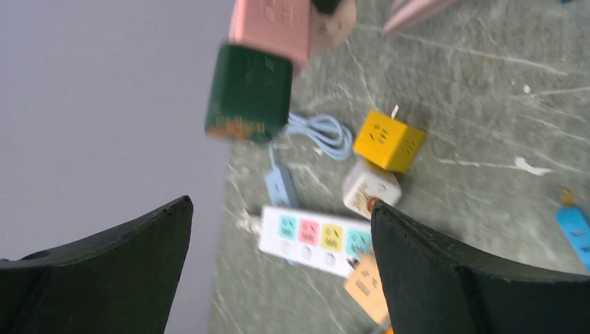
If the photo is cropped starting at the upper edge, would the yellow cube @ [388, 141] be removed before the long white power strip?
yes

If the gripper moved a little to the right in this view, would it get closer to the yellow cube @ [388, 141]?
yes

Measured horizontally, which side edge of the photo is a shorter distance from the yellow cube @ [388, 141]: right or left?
right

